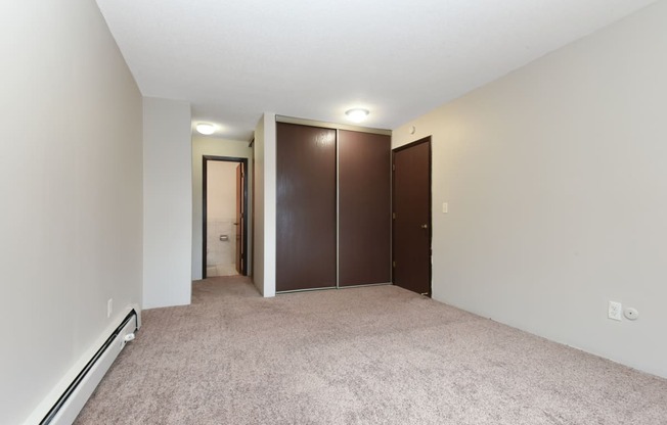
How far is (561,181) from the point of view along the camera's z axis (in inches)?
100

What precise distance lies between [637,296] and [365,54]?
268 cm

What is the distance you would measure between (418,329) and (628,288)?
155 cm

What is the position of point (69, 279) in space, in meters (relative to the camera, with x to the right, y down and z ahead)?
(-1.38, 0.35, 1.61)

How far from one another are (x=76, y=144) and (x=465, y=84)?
11.0 feet

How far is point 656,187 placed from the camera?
200 centimetres

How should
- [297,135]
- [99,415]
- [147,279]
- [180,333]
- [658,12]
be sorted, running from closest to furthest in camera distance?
[99,415] < [658,12] < [180,333] < [147,279] < [297,135]

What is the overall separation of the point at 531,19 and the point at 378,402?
8.87ft

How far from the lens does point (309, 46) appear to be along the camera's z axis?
2.50m

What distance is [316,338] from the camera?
8.65ft

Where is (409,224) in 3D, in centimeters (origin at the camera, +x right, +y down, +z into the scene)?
(110, 17, 445)

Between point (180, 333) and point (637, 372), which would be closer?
point (637, 372)

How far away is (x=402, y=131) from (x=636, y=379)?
3615mm

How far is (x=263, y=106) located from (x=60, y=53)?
245 centimetres

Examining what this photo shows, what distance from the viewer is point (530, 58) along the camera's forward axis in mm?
2705

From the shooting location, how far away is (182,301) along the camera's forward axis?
363 cm

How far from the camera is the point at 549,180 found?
262cm

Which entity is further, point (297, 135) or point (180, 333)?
point (297, 135)

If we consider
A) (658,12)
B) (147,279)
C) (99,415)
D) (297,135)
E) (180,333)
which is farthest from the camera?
(297,135)

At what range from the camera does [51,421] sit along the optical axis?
1289 mm

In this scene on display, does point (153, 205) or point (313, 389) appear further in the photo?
point (153, 205)

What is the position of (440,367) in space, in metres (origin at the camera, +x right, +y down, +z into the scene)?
(0.74, 1.07, 2.12)

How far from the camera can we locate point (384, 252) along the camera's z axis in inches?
189
